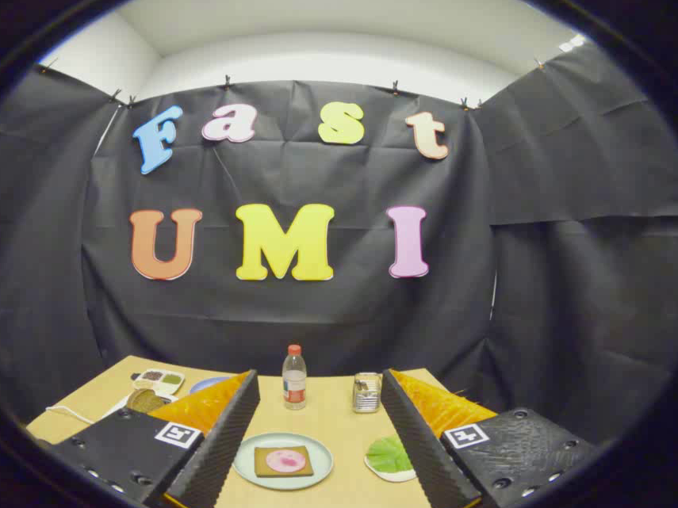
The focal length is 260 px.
Q: which of the bottle near (294, 377) and the surface at (502, 150) does the camera see from farther away
A: the surface at (502, 150)
Q: The surface at (427, 325) is how far from the camera? (Unit: mm)
A: 972 mm
Q: Please give distance of the toaster near (366, 392) from the surface at (163, 265). (Unit: mm)
A: 852 mm
Q: Based on this photo, what's the distance between the bottle near (294, 377) and the surface at (283, 144)? (Unit: mm)
A: 887 mm
Q: Guess how far the toaster near (366, 392) is from the lens. (Unit: mm)
A: 572 mm
Q: Measure the straight-line distance from the surface at (427, 325) to the surface at (502, 150). (Unit: mm)
A: 912 mm
Q: the depth at the surface at (283, 144)? (Unit: mm)
A: 865 mm
